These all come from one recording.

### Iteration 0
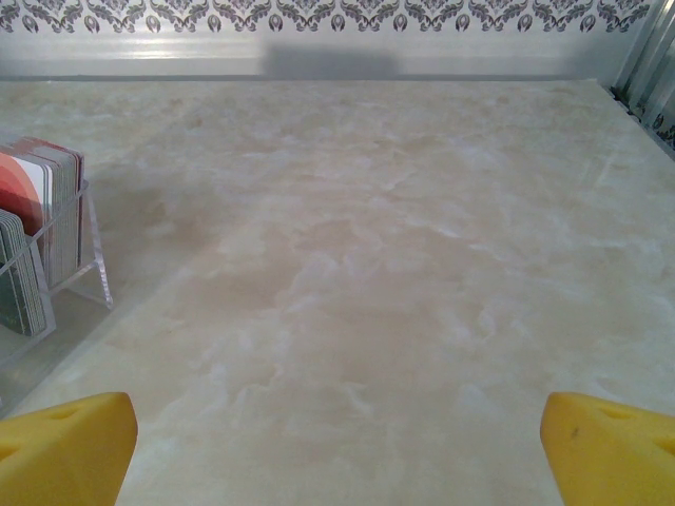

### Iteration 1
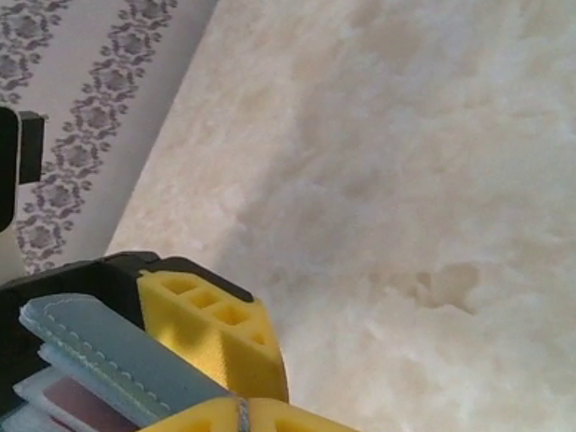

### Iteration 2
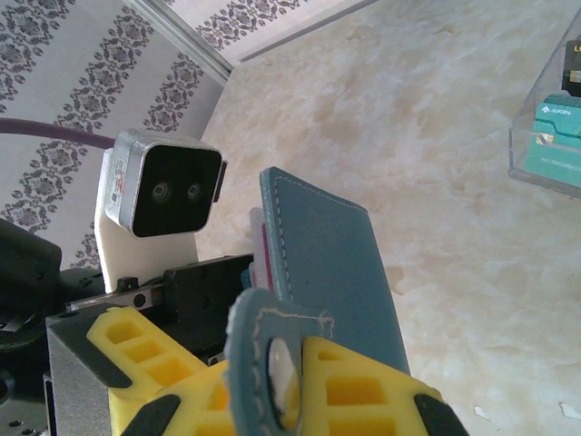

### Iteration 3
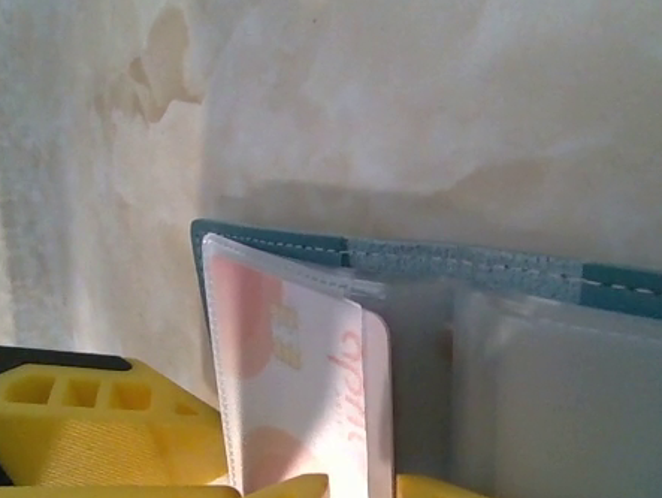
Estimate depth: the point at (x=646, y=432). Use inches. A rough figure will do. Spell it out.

Three inches.

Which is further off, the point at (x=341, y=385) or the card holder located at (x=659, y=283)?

The point at (x=341, y=385).

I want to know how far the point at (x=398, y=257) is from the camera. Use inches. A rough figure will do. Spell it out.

Four inches.

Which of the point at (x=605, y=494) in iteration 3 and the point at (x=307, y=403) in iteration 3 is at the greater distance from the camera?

The point at (x=307, y=403) in iteration 3.

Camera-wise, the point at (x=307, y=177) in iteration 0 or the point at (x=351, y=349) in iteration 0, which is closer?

The point at (x=351, y=349) in iteration 0.

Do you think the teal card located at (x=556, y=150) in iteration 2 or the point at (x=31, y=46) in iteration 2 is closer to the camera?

The teal card located at (x=556, y=150) in iteration 2.

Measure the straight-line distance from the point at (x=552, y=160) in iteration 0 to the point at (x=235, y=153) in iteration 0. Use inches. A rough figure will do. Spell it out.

Nine inches.

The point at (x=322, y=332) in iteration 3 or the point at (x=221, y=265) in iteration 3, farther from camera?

The point at (x=221, y=265) in iteration 3.

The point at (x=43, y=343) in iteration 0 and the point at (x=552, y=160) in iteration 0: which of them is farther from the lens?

The point at (x=552, y=160) in iteration 0.

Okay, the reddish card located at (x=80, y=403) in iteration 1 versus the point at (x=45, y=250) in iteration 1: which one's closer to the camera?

The reddish card located at (x=80, y=403) in iteration 1.

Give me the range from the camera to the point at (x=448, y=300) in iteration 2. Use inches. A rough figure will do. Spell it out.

Twelve inches.

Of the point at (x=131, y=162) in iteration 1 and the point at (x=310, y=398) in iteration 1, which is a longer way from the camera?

The point at (x=131, y=162) in iteration 1.

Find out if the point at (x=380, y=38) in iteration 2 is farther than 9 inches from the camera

Yes.

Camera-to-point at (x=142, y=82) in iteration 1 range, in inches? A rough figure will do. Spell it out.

Thirty-two inches.

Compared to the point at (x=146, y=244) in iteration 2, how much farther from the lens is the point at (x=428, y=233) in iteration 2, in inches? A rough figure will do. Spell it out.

Six inches.

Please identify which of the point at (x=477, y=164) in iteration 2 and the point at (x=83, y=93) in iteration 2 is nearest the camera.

The point at (x=477, y=164) in iteration 2.

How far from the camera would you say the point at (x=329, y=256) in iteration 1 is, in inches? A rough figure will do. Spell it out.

Sixteen inches.

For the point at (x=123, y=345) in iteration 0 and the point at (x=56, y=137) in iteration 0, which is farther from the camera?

The point at (x=56, y=137) in iteration 0.

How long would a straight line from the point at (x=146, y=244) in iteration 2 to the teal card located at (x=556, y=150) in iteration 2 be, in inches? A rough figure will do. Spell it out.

Eleven inches.

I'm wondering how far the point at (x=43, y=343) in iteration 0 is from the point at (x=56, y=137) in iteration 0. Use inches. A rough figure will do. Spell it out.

Eight inches.

